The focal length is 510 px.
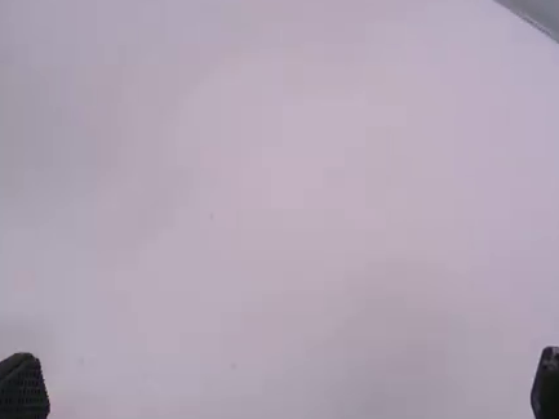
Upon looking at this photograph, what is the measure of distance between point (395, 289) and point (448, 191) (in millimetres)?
61

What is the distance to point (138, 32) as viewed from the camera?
28.1 centimetres

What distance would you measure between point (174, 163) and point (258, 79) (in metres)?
0.069

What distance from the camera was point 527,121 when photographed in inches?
10.91

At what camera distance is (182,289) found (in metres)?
0.215

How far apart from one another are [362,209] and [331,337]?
6.3 centimetres

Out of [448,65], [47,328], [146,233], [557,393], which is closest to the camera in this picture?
[557,393]

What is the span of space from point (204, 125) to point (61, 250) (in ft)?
0.295

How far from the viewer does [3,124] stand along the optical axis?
0.245 meters

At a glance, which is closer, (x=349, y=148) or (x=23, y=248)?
(x=23, y=248)

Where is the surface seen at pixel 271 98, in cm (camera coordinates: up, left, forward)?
(5.9, 0.4, 26.7)

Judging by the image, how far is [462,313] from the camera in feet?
0.724

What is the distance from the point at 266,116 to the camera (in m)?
0.261

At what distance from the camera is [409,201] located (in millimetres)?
245

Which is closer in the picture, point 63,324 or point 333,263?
point 63,324

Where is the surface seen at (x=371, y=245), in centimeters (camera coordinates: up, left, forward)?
(-1.6, -4.2, 23.2)

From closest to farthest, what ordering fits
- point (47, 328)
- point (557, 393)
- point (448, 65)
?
point (557, 393)
point (47, 328)
point (448, 65)

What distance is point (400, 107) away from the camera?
0.273 metres

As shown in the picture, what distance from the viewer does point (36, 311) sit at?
206 mm

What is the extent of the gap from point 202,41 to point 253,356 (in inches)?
6.89

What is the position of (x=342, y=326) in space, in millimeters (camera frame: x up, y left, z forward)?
(-49, -27, 214)

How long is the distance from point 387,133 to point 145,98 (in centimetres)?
12.7

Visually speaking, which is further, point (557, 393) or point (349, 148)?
point (349, 148)
